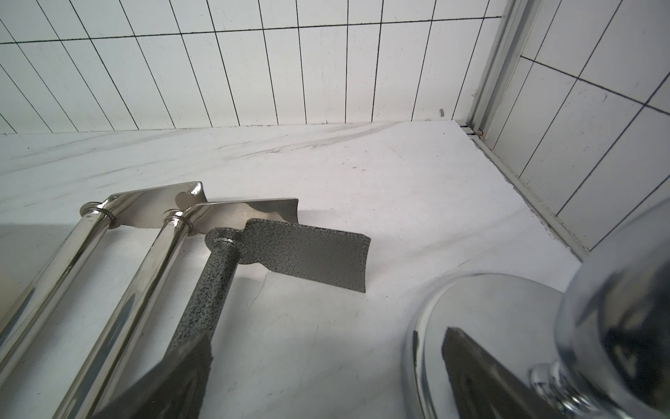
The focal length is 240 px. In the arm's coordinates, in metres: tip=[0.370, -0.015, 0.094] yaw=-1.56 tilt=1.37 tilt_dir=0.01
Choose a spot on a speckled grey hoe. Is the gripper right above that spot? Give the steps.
Speckled grey hoe: at (322, 255)
Where the gripper would land: (328, 405)
Error right in the picture ~ -0.004 m
Error up in the picture ~ 0.074 m
Picture right, in the arm's axes = (cos(yaw), sin(yaw)) = (cos(-1.56), sin(-1.56)) = (0.011, -1.000)
Picture up, in the arm's axes = (-sin(yaw), cos(yaw)) = (1.000, 0.011)
Move = error right * picture right + error up * picture up = -0.004 * (0.011, -1.000) + 0.074 * (1.000, 0.011) = (0.074, 0.005) m
New position = tip + move = (0.370, -0.015) + (0.074, 0.005) = (0.444, -0.010) m
Distance to move = sqrt(0.074**2 + 0.005**2) = 0.074 m
Lined up (within 0.02 m)? 0.074 >= 0.02, so no
